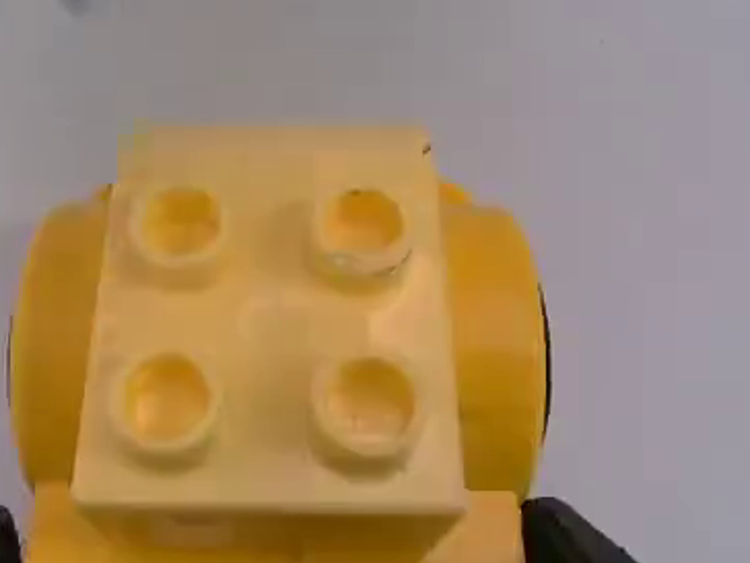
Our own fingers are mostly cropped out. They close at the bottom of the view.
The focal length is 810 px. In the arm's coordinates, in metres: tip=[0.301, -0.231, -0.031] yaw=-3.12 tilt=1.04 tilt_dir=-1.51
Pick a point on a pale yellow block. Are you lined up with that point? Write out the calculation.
Pale yellow block: at (270, 446)
Going straight down, the gripper lands at: (271, 549)
Offset right in the image ~ 0.003 m
Offset up in the image ~ 0.002 m
Image right, in the arm's axes = (cos(yaw), sin(yaw)) = (cos(-3.12), sin(-3.12)) = (-1.000, -0.022)
Image up, in the arm's axes = (-sin(yaw), cos(yaw)) = (0.022, -1.000)
Move = offset right * image right + offset up * image up = 0.003 * (-1.000, -0.022) + 0.002 * (0.022, -1.000) = (-0.003, -0.002) m
New position = tip + move = (0.301, -0.231) + (-0.003, -0.002) = (0.298, -0.233) m
Length of the move = sqrt((-0.003)**2 + (-0.002)**2) = 0.004 m
Lined up (within 0.02 m)? 0.004 < 0.02, so yes
